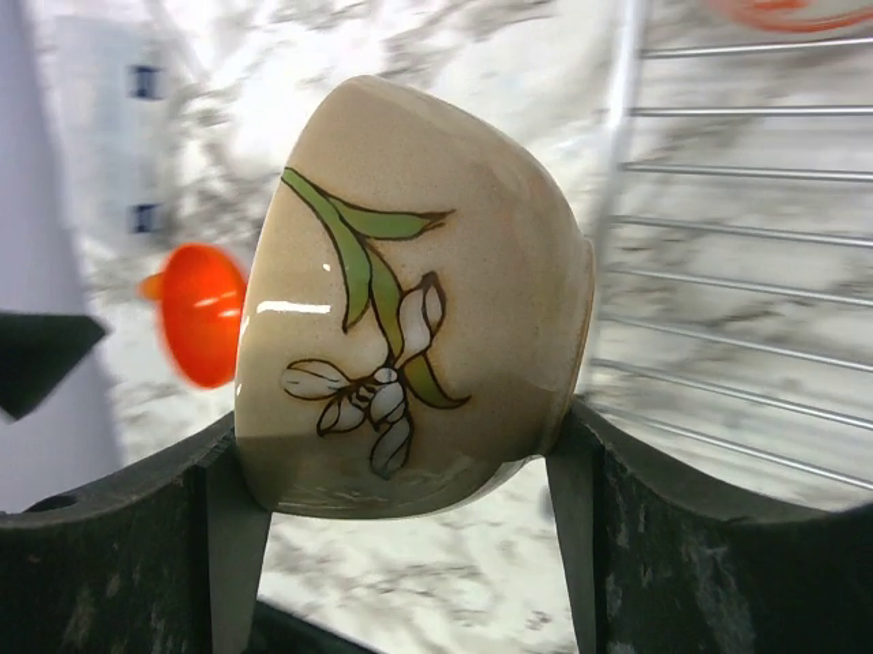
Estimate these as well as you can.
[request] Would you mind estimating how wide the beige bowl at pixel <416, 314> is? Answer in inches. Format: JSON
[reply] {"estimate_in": 2.7}
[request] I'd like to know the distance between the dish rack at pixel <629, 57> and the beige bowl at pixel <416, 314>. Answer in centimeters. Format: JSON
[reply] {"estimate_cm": 24.5}
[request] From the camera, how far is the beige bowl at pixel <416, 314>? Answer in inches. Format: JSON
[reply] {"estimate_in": 3.8}
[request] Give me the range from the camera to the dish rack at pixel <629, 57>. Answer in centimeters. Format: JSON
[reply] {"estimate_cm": 27.1}
